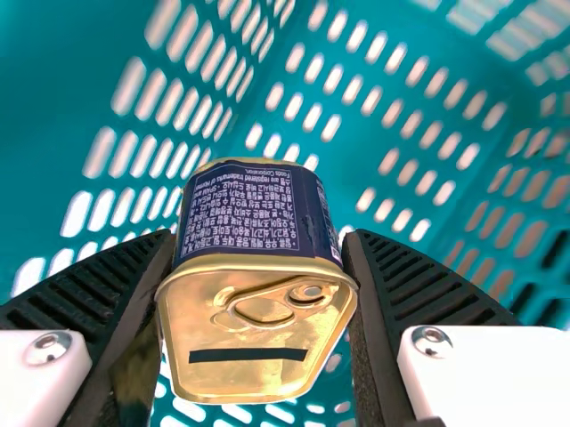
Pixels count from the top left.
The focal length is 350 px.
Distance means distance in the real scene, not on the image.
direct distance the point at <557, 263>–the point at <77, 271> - 9 in
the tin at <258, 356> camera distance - 4 in
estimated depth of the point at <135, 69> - 6 in
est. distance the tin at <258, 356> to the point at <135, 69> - 5 in
